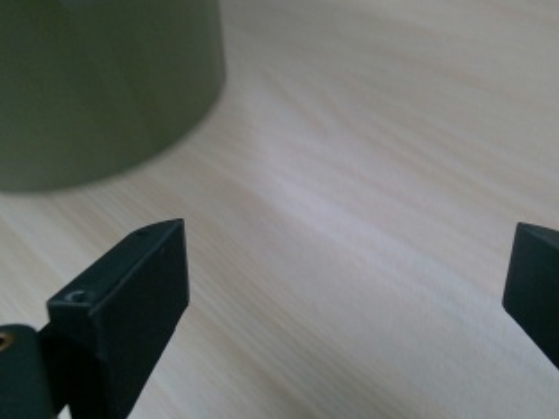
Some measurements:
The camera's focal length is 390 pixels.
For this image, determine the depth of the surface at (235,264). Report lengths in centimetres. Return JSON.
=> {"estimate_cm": 16.5}
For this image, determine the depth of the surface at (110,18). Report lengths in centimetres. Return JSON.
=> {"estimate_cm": 14.7}
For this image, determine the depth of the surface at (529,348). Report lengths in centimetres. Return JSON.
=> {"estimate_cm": 13.6}
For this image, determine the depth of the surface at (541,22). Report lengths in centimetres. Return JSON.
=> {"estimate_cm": 24.5}
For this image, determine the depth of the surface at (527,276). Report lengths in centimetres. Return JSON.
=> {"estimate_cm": 8.0}
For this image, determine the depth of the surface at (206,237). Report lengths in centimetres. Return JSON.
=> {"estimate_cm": 17.3}
